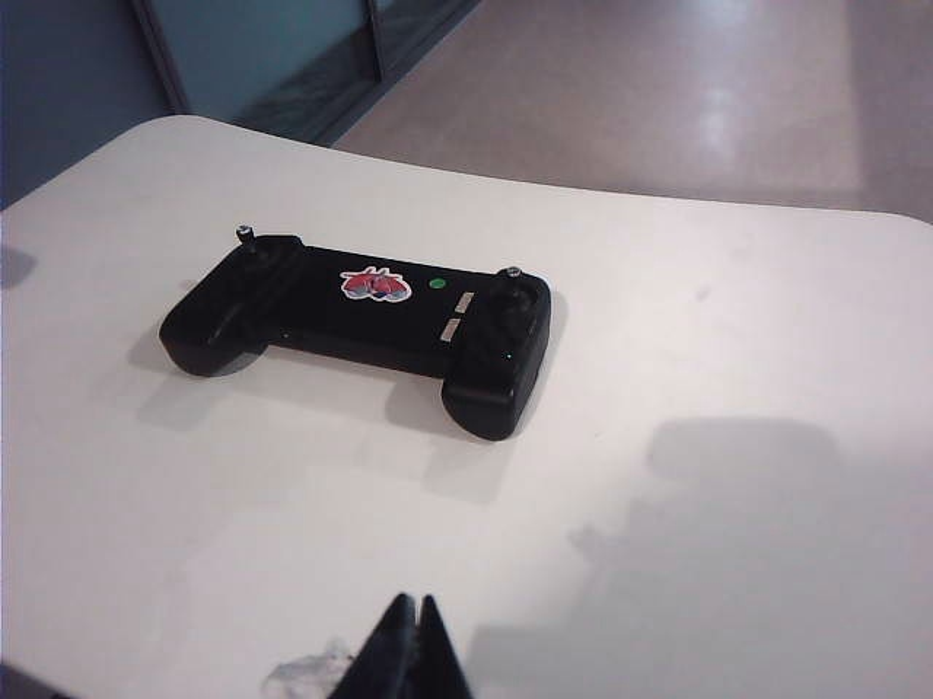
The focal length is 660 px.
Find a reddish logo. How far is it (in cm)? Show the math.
Pixel: (375, 286)
Endpoints: (341, 284), (408, 284)
Size in pixels = 408 - 341 = 67 px
True size ≈ 4.3 cm
Depth = focal length · true size / size in pixels = 660 · 4.3 / 67 = 42.4 cm
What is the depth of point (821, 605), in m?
0.28
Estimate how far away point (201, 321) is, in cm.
38.5
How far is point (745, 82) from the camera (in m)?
2.28
